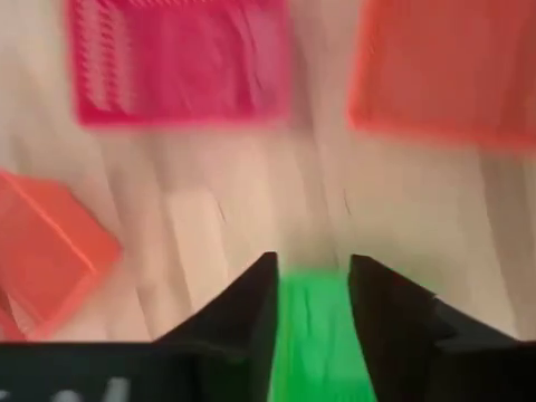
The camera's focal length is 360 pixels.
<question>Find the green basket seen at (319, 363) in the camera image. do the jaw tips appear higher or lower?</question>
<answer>Higher</answer>
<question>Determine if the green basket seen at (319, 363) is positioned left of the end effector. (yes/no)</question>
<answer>No</answer>
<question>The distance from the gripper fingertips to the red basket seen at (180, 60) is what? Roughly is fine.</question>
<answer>9 inches</answer>
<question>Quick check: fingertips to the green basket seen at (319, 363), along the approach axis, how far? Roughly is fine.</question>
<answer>6 inches</answer>
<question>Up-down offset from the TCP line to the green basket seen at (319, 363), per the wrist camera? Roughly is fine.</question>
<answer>Down 7 inches</answer>
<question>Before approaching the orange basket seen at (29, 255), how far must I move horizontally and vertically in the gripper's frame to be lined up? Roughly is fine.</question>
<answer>Left 10 inches, down 4 inches</answer>
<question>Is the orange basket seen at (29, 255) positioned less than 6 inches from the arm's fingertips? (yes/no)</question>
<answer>No</answer>
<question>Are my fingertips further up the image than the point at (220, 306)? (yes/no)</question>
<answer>Yes</answer>
